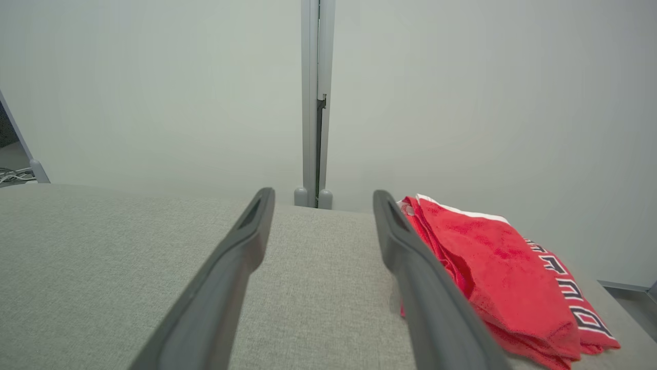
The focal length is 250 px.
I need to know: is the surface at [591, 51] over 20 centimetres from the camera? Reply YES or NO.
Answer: YES
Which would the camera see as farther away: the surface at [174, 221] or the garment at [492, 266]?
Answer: The surface at [174, 221]
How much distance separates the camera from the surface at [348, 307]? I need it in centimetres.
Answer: 25.4 centimetres
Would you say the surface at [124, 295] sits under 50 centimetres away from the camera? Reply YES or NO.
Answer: YES
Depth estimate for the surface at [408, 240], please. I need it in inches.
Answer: 3.2 inches
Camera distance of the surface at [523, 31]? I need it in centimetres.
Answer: 46.8 centimetres
